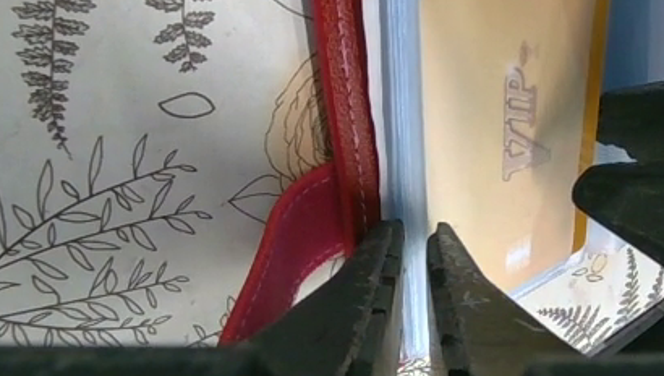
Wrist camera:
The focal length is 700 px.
Looking at the spot at column 302, row 80 and the spot at column 577, row 224, what sits nearer the lens is the spot at column 302, row 80.
Of the spot at column 122, row 73 and the spot at column 321, row 201, the one nearer the lens is the spot at column 122, row 73.
From the look of it, the spot at column 334, row 38 is 5 inches from the camera.
